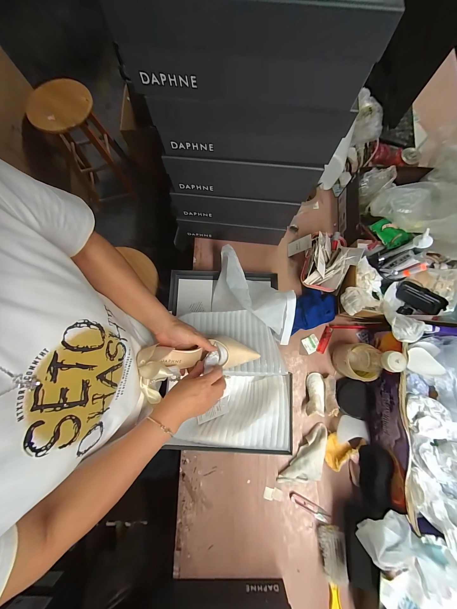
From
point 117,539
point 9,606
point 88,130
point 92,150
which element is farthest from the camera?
point 92,150

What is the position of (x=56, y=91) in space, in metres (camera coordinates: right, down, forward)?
(-0.726, -0.903, 0.934)

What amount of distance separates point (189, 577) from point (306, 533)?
11.39 inches

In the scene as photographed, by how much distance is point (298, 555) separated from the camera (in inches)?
20.67

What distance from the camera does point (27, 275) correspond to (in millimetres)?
204

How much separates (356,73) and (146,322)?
1.553ft

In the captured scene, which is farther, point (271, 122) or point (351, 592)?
point (351, 592)

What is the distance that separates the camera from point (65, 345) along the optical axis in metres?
0.233

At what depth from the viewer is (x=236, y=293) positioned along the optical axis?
0.552 m

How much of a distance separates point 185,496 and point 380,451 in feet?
1.585

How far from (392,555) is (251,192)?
739mm

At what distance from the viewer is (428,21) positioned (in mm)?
493

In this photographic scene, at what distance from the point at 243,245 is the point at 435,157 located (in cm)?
56.9

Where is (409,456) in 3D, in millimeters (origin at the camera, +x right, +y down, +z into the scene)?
(359, 301, 437)

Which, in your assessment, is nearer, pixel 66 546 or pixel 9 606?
pixel 66 546

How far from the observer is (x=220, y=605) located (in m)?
0.460

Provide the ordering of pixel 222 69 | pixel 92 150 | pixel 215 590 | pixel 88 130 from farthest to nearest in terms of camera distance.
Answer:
1. pixel 92 150
2. pixel 88 130
3. pixel 215 590
4. pixel 222 69

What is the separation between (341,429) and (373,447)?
0.081 meters

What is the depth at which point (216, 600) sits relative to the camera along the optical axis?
1.535 ft

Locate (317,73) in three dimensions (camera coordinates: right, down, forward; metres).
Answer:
(0.108, -0.281, 0.268)

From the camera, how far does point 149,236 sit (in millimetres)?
1389

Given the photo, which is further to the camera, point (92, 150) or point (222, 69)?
point (92, 150)

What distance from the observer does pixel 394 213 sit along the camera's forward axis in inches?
21.37
